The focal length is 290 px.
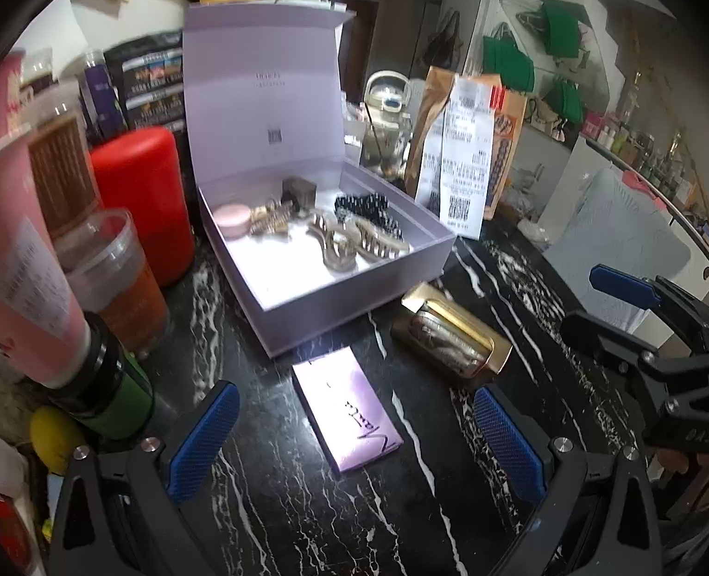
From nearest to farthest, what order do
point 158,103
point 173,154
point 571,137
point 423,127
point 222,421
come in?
point 222,421
point 173,154
point 158,103
point 423,127
point 571,137

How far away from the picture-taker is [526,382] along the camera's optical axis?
0.781 ft

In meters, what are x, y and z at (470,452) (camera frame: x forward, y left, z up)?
(0.186, -0.093, -0.130)

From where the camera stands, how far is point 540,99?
1.590m

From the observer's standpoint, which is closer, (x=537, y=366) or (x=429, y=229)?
(x=537, y=366)

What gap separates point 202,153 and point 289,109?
0.128 meters

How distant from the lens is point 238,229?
310mm

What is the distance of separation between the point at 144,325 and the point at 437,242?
0.280 metres

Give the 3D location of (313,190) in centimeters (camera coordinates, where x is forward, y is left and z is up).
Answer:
(34.0, 5.2, 12.2)

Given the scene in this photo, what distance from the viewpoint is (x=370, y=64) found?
2879mm

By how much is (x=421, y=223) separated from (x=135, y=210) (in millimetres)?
303

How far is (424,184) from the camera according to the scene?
1.244ft

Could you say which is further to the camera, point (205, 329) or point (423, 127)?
point (423, 127)

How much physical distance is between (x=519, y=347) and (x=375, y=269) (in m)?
0.185

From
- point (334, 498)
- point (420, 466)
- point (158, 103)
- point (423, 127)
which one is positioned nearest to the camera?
point (334, 498)

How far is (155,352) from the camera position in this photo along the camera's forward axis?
0.665ft

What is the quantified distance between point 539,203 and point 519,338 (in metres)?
2.062

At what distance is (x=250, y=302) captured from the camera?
0.209 metres

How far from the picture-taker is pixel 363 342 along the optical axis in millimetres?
248

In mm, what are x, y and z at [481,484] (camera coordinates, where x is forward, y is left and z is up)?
(166, -100, -152)

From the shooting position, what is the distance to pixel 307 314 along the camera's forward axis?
21.7 centimetres

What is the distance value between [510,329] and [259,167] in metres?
0.364

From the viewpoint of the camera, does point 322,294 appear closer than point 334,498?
No
